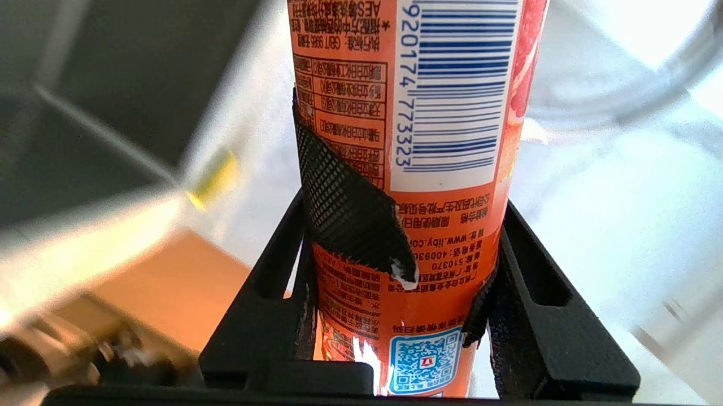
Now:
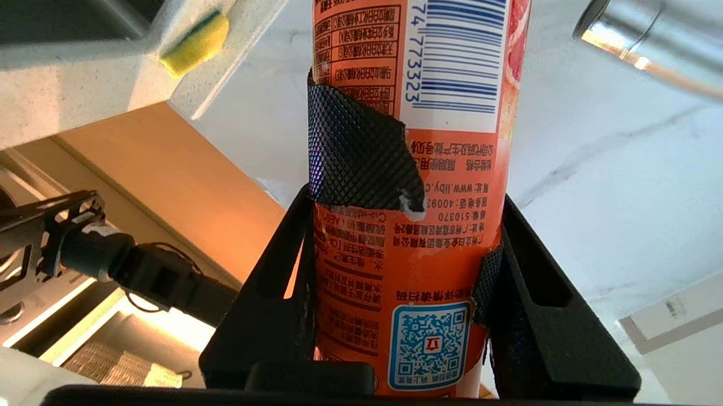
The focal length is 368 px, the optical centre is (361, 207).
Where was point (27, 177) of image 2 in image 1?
[53, 334]
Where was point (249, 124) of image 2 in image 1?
[260, 237]
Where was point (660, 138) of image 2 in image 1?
[588, 176]
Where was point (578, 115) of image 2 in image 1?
[520, 173]
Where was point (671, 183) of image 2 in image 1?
[613, 209]
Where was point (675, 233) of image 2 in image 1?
[635, 249]
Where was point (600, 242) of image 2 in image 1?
[578, 272]
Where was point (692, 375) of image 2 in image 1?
[703, 375]
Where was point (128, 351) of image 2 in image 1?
out of view
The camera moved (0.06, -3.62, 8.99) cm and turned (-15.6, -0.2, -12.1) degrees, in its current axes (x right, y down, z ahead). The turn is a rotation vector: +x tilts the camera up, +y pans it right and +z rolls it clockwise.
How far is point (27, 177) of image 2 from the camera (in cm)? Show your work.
Same point in image 1: (53, 334)
Lens distortion: small
Without the rotation = (53, 334) rotated by (15.6, 0.2, 12.1) degrees = (56, 166)
Shift in x = 56 − 27 = 29 px
Pixels from centre = 56 − 361 = -305 px
Depth = (focal length × move right − pixels from centre × move ahead) / shift = (368 × 0.06 − (-305) × 8.99) / 29 = (22.08 − (-2741.95)) / 29 = 2764.03 / 29 = 95.3 cm
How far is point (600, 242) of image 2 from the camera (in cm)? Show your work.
Same point in image 1: (578, 272)
Lens distortion: small
Without the rotation = (578, 272) rotated by (15.6, 0.2, 12.1) degrees = (566, 215)
Shift in x = 566 − 600 = -34 px
Pixels from centre = 566 − 361 = 205 px
Depth = (focal length × move right − pixels from centre × move ahead) / shift = (368 × 0.06 − 205 × 8.99) / (-34) = (22.08 − 1842.95) / (-34) = -1820.87 / (-34) = 53.6 cm
